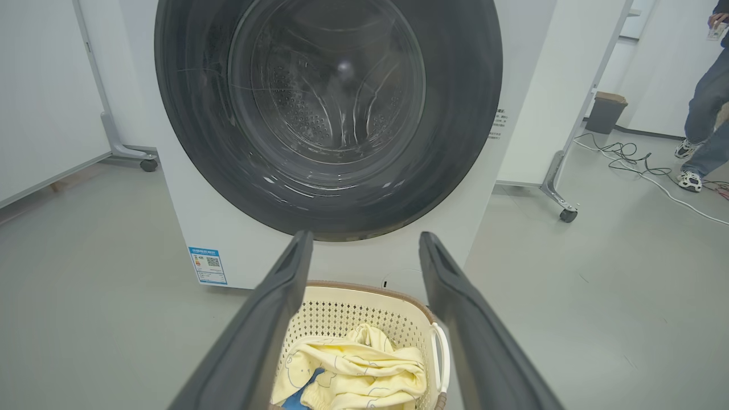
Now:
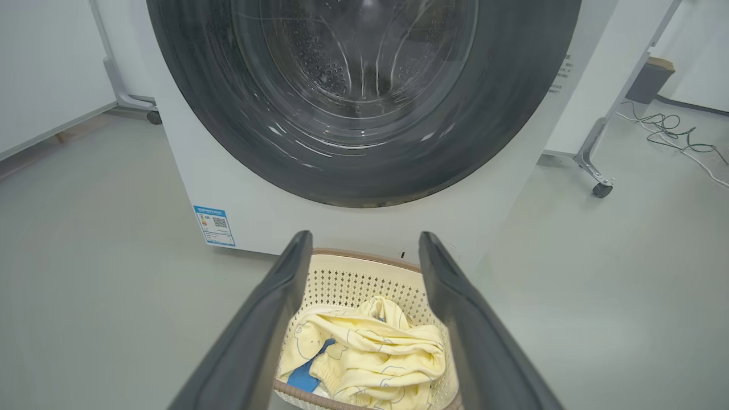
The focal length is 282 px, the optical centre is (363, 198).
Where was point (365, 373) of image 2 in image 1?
[353, 396]
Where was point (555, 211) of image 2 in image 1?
[526, 237]
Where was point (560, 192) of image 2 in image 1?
[531, 220]
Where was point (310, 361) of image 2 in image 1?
[300, 390]
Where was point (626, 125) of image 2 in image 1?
[590, 154]
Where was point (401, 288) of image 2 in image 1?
[384, 315]
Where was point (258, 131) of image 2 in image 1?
[252, 181]
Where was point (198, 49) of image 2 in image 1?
[201, 113]
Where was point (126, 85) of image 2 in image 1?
[120, 136]
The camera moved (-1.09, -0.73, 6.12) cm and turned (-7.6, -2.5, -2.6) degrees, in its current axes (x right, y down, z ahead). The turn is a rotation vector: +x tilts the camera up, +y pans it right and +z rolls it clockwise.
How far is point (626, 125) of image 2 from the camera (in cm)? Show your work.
Same point in image 1: (590, 154)
Lens distortion: too large to triangulate
Depth by eye ≈ 173.6 cm
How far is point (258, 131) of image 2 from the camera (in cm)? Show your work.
Same point in image 1: (252, 181)
Lens distortion: small
Corrected for the turn = (252, 181) rotated by (7.6, 2.5, 2.6) degrees = (266, 139)
Disparity in x = 266 - 258 = 8 px, too small to triangulate
Depth by eye ≈ 40.7 cm
